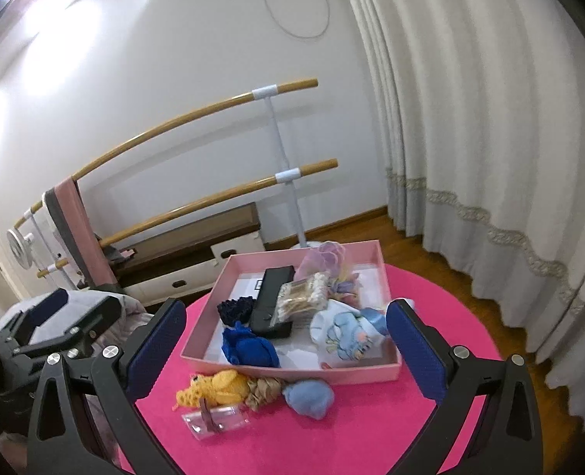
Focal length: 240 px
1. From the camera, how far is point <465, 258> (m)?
1.09 m
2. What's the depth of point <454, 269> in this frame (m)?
1.17 m
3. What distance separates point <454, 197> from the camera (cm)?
106 cm
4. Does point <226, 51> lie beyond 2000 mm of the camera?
No
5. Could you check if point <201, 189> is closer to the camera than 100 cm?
No
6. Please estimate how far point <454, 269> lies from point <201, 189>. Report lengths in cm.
171 cm
